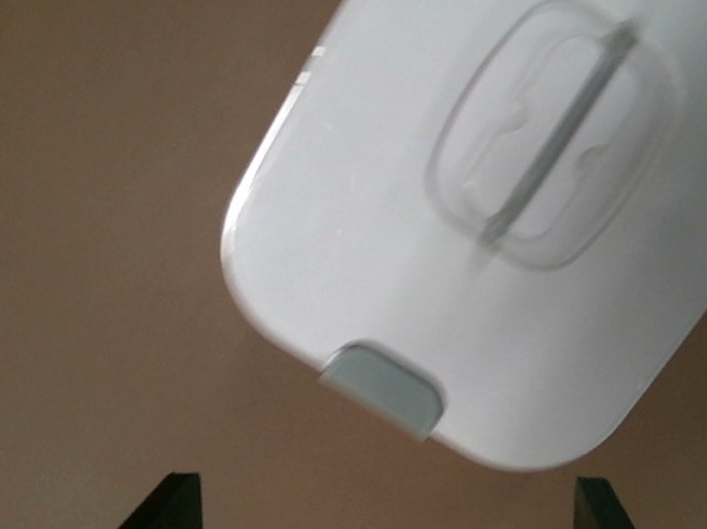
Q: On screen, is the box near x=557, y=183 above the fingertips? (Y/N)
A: Y
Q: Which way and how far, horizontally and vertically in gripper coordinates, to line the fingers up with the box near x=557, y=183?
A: 76 mm right and 84 mm up
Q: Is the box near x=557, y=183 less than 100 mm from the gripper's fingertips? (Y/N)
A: N
